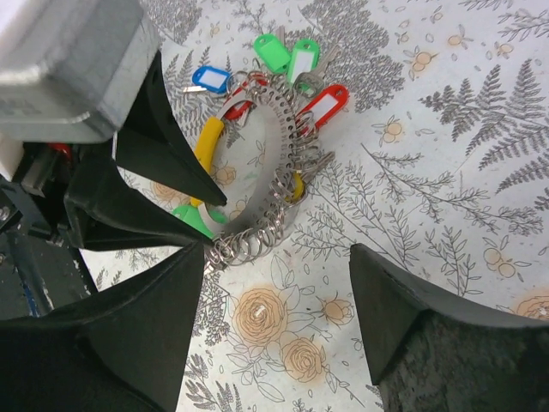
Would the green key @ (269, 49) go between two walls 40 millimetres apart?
Yes
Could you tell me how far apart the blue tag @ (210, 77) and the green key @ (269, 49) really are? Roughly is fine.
I'd say 6 centimetres.
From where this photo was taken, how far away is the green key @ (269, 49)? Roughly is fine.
The green key @ (269, 49) sits about 29 centimetres away.
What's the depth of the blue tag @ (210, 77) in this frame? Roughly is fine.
Looks like 31 centimetres.
